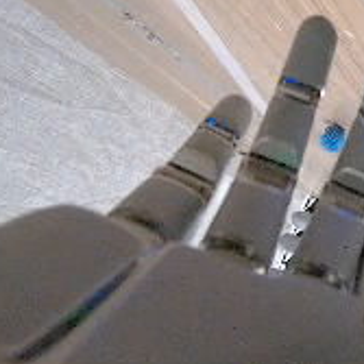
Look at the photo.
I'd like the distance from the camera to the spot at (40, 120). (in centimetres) Approx. 70.9 centimetres
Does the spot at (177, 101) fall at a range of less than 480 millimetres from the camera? Yes
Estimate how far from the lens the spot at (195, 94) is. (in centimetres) Approx. 31.3 centimetres
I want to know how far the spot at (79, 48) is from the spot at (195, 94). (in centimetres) Approx. 10.9 centimetres
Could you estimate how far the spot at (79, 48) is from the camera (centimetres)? Approx. 38.7 centimetres
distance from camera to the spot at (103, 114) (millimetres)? Approx. 643 millimetres
